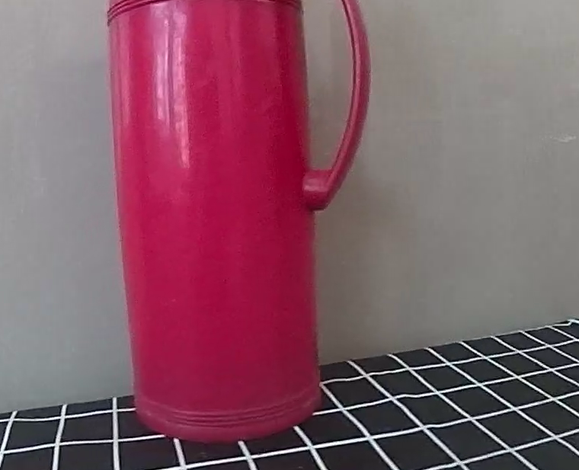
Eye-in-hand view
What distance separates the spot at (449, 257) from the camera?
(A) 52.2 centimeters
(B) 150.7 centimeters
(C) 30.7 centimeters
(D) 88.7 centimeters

A

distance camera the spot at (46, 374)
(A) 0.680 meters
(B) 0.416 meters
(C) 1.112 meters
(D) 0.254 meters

B

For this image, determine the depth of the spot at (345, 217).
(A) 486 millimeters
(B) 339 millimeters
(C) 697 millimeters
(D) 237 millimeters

A

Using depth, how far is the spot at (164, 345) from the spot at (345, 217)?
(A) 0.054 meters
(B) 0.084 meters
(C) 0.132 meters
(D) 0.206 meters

D

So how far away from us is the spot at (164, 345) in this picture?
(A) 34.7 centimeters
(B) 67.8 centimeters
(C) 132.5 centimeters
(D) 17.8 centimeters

A

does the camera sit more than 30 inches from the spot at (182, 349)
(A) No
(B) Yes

A

